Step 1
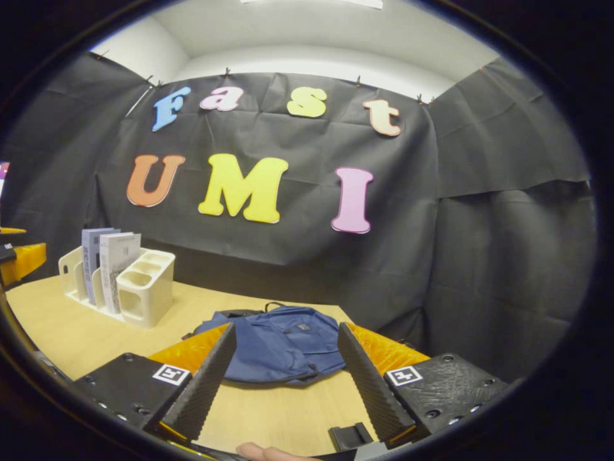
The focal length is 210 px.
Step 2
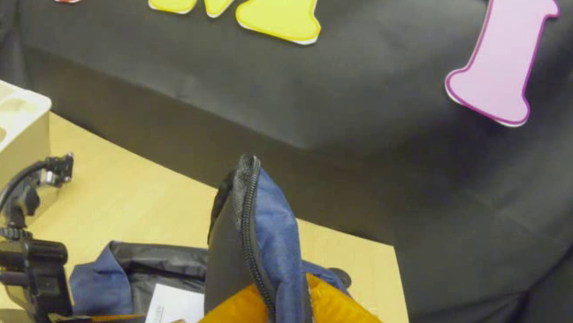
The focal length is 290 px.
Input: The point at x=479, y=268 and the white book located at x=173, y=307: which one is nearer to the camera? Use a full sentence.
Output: Checking the point at x=479, y=268 against the white book located at x=173, y=307, the one with less depth is the white book located at x=173, y=307.
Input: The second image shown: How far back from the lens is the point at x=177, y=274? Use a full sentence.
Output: The camera sees the point at x=177, y=274 at a depth of 34.7 cm.
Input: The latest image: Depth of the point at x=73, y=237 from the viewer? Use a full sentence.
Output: Looking through the camera, the point at x=73, y=237 is about 34.4 cm away.
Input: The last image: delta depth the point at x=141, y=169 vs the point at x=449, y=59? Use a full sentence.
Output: Subtracting the depth of the point at x=449, y=59 from that of the point at x=141, y=169 gives 19.7 cm.
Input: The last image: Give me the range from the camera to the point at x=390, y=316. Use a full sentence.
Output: Measured from the camera, the point at x=390, y=316 is 41.3 cm away.
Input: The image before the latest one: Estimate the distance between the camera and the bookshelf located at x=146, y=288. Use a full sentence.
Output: From where the picture was taken, the bookshelf located at x=146, y=288 is about 33.6 cm away.
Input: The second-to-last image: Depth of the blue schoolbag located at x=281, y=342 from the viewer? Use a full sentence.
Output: In camera coordinates, the blue schoolbag located at x=281, y=342 has a depth of 39.2 cm.
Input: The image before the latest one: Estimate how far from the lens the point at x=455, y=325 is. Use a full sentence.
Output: From the lens, the point at x=455, y=325 is about 54.2 cm away.
